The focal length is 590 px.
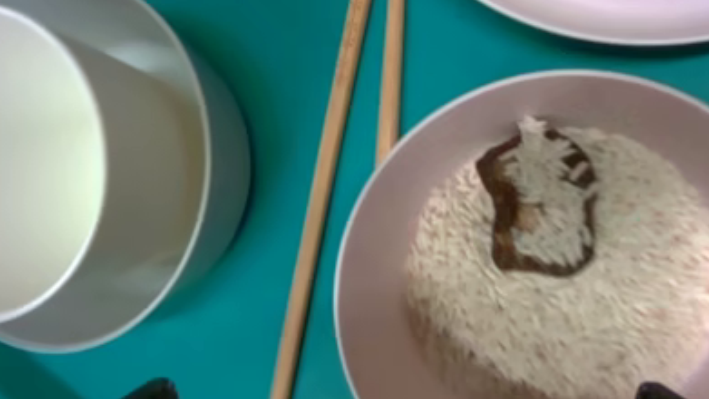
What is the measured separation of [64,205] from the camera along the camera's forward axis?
0.152 meters

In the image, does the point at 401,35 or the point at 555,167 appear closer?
the point at 555,167

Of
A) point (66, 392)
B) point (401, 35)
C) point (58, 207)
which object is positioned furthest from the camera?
point (66, 392)

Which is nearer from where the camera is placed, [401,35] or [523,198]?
[523,198]

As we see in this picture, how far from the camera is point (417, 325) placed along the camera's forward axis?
184 mm

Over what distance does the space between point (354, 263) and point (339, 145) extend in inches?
2.26

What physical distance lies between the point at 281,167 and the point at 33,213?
0.086m

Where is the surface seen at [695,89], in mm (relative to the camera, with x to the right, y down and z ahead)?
(106, -34, 174)

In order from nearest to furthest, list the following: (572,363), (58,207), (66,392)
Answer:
(58,207) < (572,363) < (66,392)

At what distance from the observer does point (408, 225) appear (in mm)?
177

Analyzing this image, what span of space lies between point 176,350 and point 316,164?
0.308 ft

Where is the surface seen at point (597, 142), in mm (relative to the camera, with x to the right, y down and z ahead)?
(69, -16, 162)

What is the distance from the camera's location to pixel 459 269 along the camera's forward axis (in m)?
0.180

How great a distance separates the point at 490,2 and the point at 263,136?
9.5 centimetres

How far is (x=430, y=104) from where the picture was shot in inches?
7.92

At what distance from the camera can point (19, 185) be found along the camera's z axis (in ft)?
0.518

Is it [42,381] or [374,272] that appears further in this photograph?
[42,381]

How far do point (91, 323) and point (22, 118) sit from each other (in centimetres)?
7.2

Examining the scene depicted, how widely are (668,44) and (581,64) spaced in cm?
2.7

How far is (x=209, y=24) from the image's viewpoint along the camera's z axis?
0.752 ft

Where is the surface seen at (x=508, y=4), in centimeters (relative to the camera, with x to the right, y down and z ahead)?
(4.7, -5.9, 17.5)

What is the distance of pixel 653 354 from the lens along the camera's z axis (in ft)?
0.545

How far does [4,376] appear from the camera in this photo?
24.8 cm
